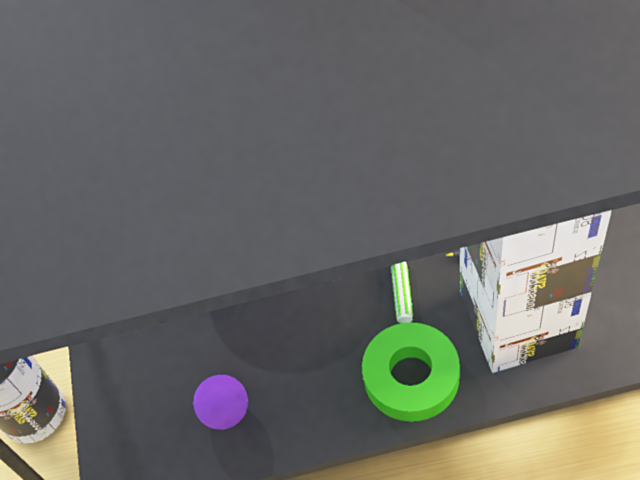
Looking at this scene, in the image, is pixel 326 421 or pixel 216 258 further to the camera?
pixel 326 421

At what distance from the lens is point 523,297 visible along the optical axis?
64.2 centimetres

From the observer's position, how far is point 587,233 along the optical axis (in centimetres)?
59.4

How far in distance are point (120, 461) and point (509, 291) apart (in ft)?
1.04

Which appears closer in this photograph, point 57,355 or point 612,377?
point 612,377

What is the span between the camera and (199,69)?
57.2 cm

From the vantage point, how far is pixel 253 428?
0.73 metres

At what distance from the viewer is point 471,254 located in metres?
0.68

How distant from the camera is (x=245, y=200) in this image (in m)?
0.52

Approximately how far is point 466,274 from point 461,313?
0.05 m

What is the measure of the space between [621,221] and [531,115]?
29.7 cm

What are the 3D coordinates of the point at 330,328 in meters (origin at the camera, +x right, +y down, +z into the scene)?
(0.008, 0.069, 0.767)

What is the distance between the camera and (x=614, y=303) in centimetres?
75.1

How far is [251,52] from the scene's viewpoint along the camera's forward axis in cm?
57.5

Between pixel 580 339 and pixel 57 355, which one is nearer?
pixel 580 339

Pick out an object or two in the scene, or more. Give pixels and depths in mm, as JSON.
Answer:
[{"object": "screwdriver", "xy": [402, 293], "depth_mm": 763}]

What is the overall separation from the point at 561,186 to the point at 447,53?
11.0cm

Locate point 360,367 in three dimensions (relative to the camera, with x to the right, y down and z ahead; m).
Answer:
(0.031, 0.097, 0.746)
